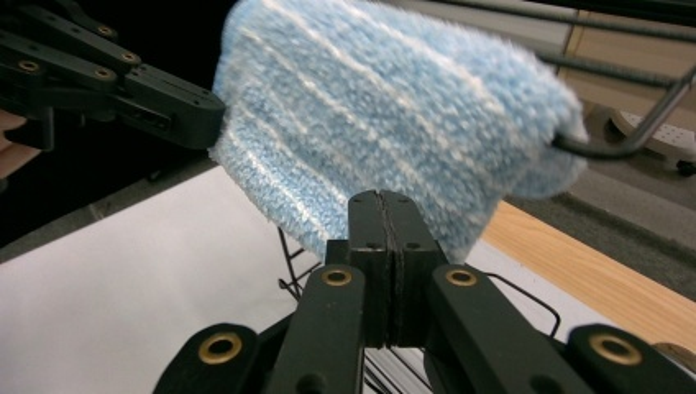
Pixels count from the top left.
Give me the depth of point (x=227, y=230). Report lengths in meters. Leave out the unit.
0.443
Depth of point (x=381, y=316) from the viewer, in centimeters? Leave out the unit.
7.6
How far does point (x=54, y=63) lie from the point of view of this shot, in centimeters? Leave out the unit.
13.5
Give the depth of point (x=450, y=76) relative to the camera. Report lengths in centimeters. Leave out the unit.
11.3
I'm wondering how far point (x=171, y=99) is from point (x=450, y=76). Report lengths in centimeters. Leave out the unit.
11.3
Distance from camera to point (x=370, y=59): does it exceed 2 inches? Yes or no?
yes
